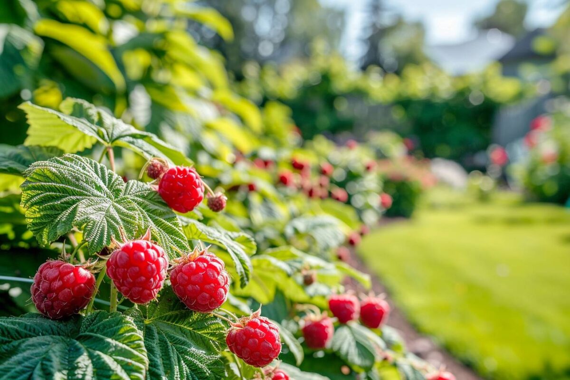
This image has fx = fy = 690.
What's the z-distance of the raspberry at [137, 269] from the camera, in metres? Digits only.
0.214
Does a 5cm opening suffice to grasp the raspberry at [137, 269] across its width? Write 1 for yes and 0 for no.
1
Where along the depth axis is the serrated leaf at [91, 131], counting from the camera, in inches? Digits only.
10.5
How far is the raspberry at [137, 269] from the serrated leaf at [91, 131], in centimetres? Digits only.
7.6
